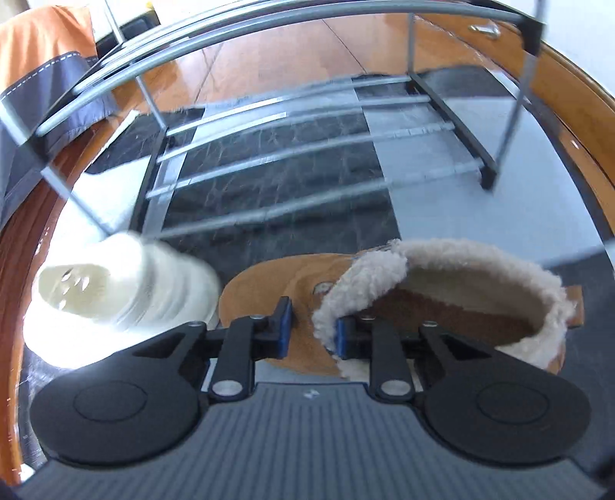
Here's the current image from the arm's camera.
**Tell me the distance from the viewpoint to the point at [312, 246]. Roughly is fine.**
roughly 284 mm

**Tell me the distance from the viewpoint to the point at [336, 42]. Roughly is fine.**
roughly 615 mm

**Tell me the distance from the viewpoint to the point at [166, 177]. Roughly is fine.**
roughly 381 mm

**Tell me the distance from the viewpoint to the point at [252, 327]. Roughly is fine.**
roughly 94 mm

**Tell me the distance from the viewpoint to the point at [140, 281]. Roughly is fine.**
roughly 199 mm

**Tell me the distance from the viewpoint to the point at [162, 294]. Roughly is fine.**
roughly 213 mm

